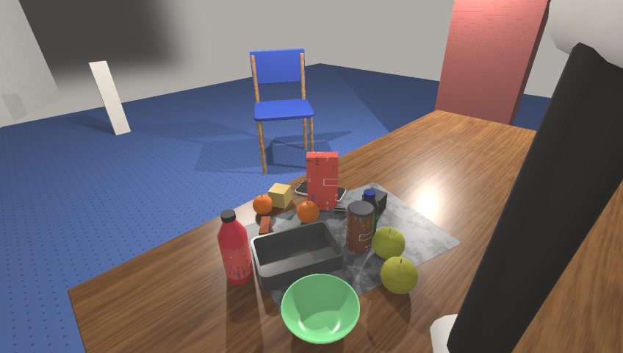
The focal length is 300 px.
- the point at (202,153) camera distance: 2721 mm
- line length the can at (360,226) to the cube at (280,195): 297 mm
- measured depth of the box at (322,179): 862 mm
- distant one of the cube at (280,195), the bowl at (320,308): The cube
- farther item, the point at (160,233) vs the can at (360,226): The point at (160,233)
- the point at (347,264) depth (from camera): 725 mm
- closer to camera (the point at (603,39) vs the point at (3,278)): The point at (603,39)
